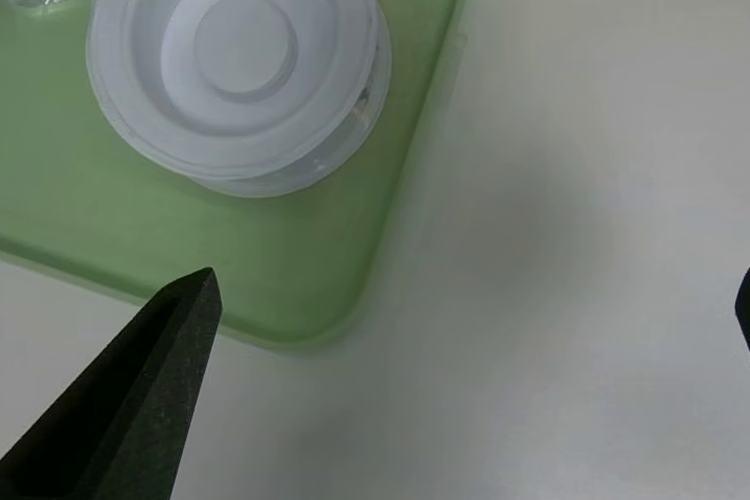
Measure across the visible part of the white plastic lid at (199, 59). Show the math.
Real size ≈ 10.3 cm
Opposite edges: (88, 59), (373, 59)
Size in pixels = 373 - 88 = 285 px
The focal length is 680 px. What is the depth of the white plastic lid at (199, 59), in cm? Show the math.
Distance = focal length · real size / size in pixels = 680 · 10.3 / 285 = 24.6 cm
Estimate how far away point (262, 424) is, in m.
0.268
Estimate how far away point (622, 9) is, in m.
0.262
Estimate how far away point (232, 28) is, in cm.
25.2
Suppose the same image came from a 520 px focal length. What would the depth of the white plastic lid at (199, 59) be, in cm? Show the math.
Distance = focal length · real size / size in pixels = 520 · 10.3 / 285 = 18.8 cm
